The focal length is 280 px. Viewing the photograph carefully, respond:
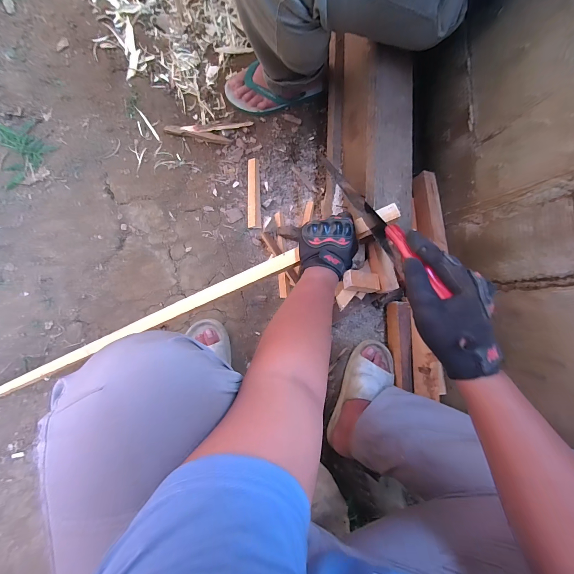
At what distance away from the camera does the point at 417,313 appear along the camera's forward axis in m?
0.334

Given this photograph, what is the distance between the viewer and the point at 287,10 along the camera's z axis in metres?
0.370

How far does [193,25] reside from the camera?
694mm

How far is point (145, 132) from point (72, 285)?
1.360 ft

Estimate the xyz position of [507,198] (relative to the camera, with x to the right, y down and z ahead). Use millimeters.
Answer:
(433, -174, 554)

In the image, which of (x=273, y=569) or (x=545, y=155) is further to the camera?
(x=545, y=155)

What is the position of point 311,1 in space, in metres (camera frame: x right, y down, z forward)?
(0.032, -0.365, 0.360)

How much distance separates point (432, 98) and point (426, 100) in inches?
0.96

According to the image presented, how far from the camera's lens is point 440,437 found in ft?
1.616

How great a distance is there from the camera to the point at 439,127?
0.733 m

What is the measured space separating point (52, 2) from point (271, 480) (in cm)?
108.1

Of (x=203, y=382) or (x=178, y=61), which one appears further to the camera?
(x=178, y=61)

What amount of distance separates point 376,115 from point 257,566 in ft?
2.208

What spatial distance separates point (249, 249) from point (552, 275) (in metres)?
0.607

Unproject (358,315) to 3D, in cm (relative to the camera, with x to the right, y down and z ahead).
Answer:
(19.6, 7.9, 77.2)

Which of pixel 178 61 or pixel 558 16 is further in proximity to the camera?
pixel 178 61

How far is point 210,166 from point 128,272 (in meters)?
0.337

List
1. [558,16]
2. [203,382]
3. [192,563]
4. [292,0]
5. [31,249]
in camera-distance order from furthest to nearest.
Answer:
1. [31,249]
2. [558,16]
3. [292,0]
4. [203,382]
5. [192,563]

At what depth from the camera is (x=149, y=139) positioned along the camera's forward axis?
0.712 meters

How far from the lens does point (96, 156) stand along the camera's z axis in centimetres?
69.4

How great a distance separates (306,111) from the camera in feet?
2.517

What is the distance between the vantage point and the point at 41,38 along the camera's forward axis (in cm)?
67.1

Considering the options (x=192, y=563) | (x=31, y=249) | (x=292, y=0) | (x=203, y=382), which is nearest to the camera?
(x=192, y=563)
